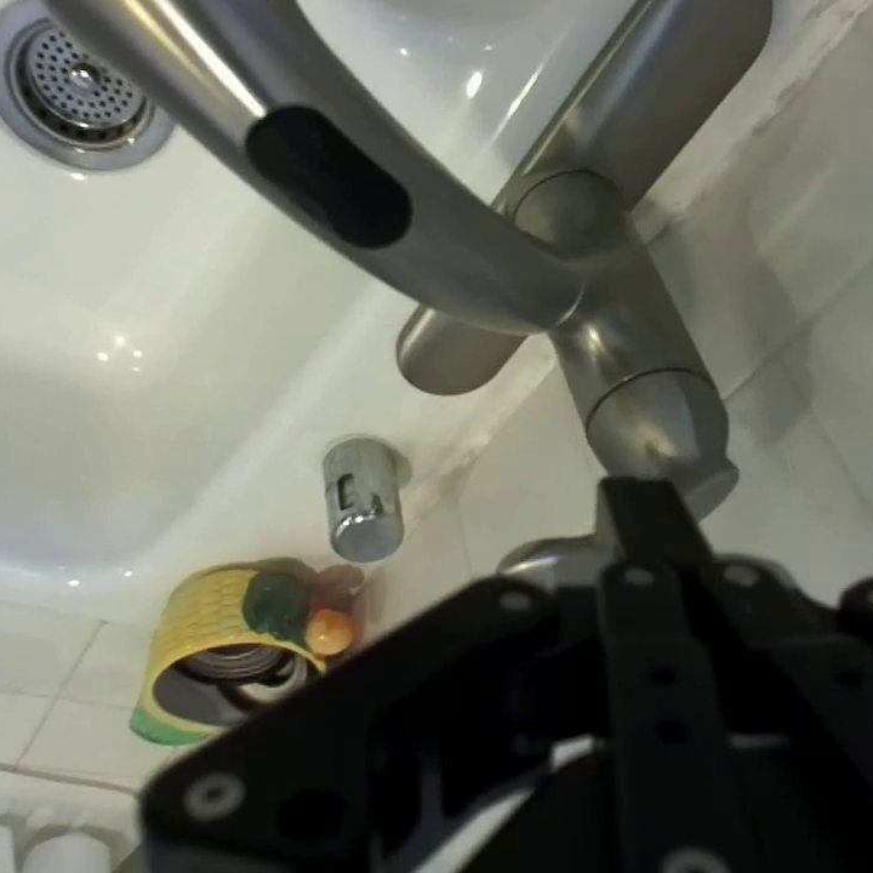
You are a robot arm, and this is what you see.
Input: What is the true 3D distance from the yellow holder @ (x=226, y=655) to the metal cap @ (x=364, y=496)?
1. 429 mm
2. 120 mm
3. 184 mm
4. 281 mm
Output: 3
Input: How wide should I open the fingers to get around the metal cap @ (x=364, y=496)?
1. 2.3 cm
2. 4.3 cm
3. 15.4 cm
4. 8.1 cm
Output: 2
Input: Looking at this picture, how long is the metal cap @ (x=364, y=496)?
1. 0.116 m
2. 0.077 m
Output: 2
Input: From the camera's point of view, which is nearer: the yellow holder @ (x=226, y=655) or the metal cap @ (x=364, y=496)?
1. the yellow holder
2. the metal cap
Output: 2
